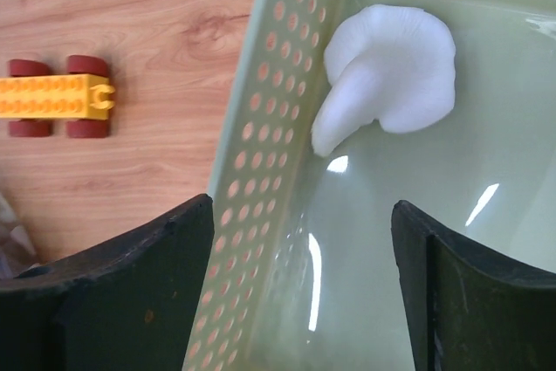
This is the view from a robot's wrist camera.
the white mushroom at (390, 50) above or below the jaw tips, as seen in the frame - above
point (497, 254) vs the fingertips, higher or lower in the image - lower
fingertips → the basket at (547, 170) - 5.6 inches
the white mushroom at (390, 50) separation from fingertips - 4.2 inches
